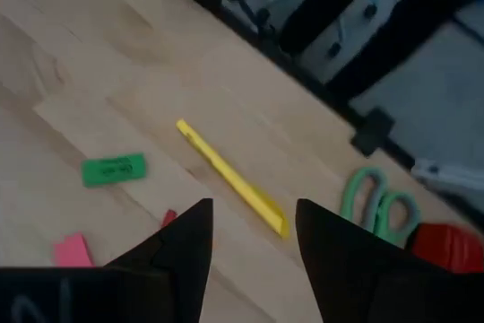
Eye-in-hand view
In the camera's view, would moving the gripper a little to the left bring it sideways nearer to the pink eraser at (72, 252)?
Yes

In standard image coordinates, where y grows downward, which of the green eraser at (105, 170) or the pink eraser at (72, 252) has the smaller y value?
The green eraser

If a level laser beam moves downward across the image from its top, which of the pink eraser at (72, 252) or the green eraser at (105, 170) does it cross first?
The green eraser

